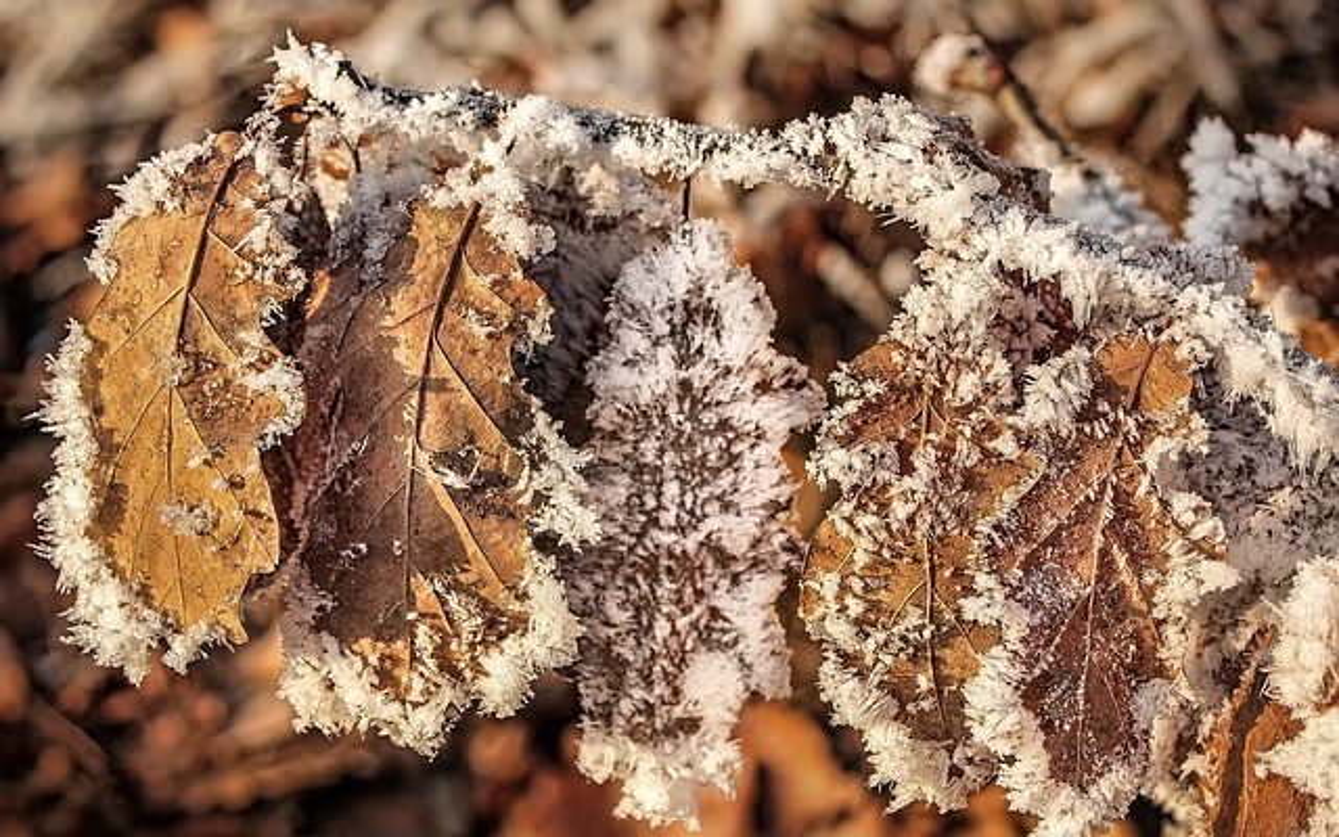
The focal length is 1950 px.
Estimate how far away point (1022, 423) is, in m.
0.290
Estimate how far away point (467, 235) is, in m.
0.292
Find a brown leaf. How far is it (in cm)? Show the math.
Location: (419, 457)
Opposite edges: (411, 741), (432, 206)
Size in pixels = √((432 - 411)² + (741 - 206)²) = 535 px
Physical size ≈ 8.0 cm
Distance from the camera = focal length · physical size / size in pixels = 1950 · 8.0 / 535 = 29.2 cm
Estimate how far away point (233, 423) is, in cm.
28.6
